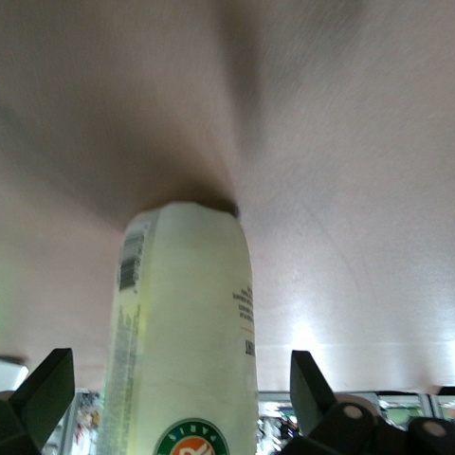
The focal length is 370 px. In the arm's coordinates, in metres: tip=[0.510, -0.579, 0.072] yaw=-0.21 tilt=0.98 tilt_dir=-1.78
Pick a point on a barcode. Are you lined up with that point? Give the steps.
Barcode: at (136, 239)
Where the gripper would land if lowered straight down: (185, 207)
Error right in the picture ≈ -0.023 m
Error up in the picture ≈ 0.008 m, ignoring height (the point only appears below the landing spot because of the viewpoint)
Picture right, in the arm's axes = (cos(yaw), sin(yaw)) = (cos(-0.21), sin(-0.21)) = (0.978, -0.208)
Picture up, in the arm's axes = (-sin(yaw), cos(yaw)) = (0.208, 0.978)
Move = error right * picture right + error up * picture up = -0.023 * (0.978, -0.208) + 0.008 * (0.208, 0.978) = (-0.021, 0.013) m
Goal = tip + move = (0.510, -0.579) + (-0.021, 0.013) = (0.489, -0.566) m
Length of the move = sqrt((-0.021)^2 + 0.013^2) = 0.025 m
Lined up (within 0.02 m)? 0.025 >= 0.02, so no
